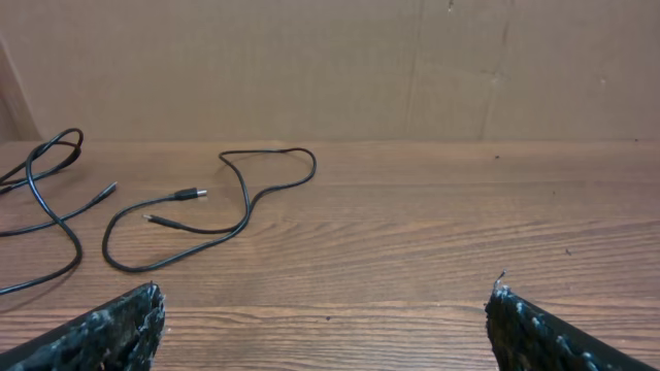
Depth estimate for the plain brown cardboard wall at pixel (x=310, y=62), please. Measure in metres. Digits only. 0.557
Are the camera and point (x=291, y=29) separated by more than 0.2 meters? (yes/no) Yes
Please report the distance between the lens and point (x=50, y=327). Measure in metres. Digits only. 0.275
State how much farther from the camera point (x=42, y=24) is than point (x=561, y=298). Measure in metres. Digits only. 0.209
